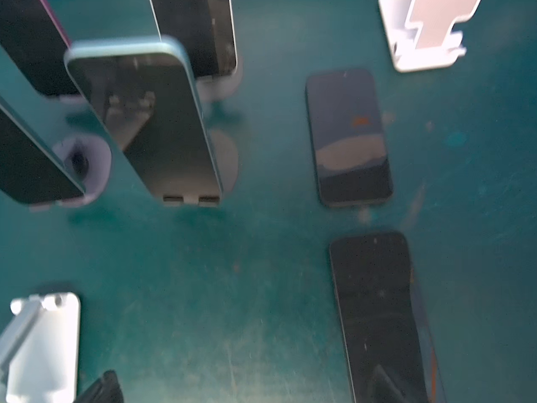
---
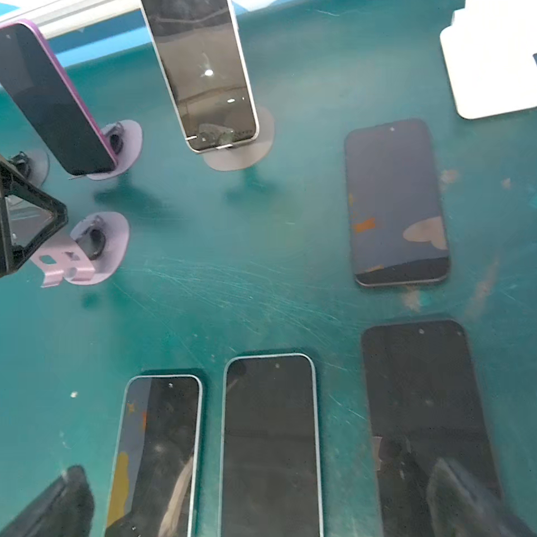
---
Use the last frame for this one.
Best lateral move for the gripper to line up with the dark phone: right.
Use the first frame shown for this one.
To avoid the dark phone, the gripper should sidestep right.
